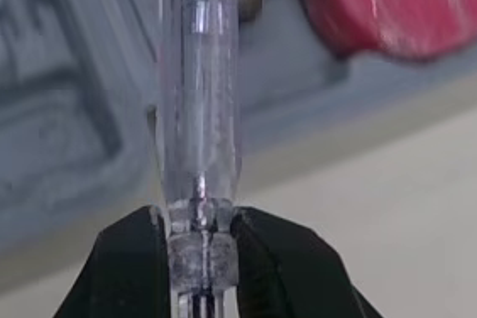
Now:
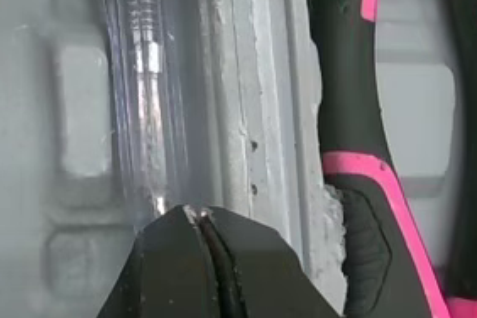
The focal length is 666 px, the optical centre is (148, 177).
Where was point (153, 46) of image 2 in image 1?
out of view
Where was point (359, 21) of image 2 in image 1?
out of view
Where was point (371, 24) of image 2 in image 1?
out of view
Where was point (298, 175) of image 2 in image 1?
out of view
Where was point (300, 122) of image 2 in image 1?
out of view
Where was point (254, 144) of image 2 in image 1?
out of view
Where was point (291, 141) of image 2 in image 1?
out of view
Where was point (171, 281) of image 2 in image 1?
on the gripper
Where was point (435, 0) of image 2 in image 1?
out of view
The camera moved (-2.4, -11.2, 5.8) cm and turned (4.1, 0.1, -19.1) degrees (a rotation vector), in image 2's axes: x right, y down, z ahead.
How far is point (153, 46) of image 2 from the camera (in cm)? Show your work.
Match in image 1: out of view, so can't triangulate
Estimated depth ≈ 12.1 cm
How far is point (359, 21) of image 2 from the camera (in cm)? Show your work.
Match in image 1: out of view, so can't triangulate
Estimated depth ≈ 12.8 cm
